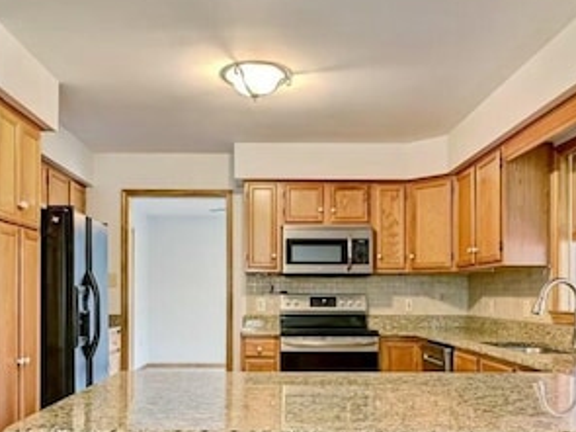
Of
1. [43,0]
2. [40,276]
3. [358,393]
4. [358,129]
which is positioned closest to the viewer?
[358,393]

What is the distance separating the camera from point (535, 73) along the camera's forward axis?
3.24 metres

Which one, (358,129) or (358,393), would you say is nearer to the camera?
(358,393)

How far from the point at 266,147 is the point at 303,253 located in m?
0.90

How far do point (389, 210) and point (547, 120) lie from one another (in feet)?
6.13

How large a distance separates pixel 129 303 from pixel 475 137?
126 inches

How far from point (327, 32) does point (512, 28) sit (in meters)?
0.84

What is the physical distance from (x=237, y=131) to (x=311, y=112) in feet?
2.41

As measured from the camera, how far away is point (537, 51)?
320 centimetres

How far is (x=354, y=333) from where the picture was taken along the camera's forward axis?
16.1 ft

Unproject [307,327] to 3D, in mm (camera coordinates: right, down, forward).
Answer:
(162, 937, 5037)

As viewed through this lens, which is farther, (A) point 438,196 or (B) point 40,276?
(A) point 438,196

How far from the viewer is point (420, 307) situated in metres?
5.20

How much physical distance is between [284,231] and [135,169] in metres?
1.48

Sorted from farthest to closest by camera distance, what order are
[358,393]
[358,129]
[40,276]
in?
[358,129] → [40,276] → [358,393]

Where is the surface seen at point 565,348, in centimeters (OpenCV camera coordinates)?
(156, 76, 343)

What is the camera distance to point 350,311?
5141 mm

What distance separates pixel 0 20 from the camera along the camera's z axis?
2846 mm

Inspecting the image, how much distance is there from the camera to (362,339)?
467 centimetres

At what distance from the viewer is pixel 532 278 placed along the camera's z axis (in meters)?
4.10

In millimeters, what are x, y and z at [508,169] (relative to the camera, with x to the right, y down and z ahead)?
(1365, -274, 3904)

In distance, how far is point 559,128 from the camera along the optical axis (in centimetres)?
313

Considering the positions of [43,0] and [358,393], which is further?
[43,0]
